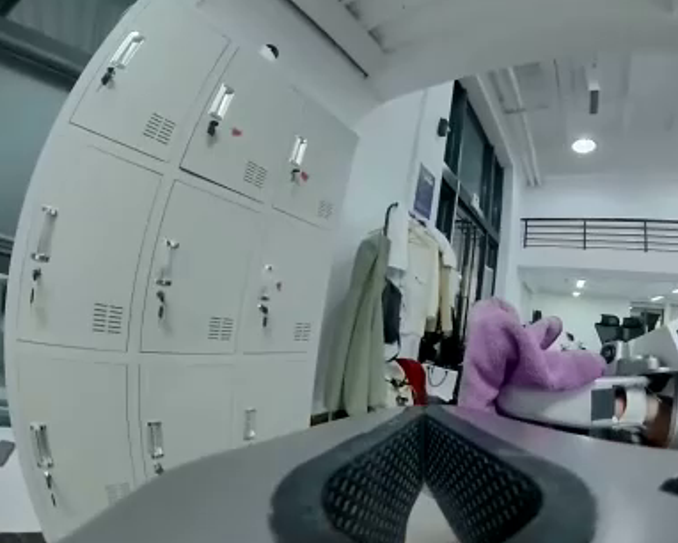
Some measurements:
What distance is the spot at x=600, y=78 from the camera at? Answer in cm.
~223.5 centimeters
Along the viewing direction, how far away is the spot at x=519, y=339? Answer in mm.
~115 millimeters
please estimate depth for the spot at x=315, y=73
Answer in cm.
~148.5 centimeters
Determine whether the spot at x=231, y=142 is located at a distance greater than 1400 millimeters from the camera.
No
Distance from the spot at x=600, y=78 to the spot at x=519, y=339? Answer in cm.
~515.5 centimeters
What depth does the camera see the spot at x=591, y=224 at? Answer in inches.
~159.4 inches
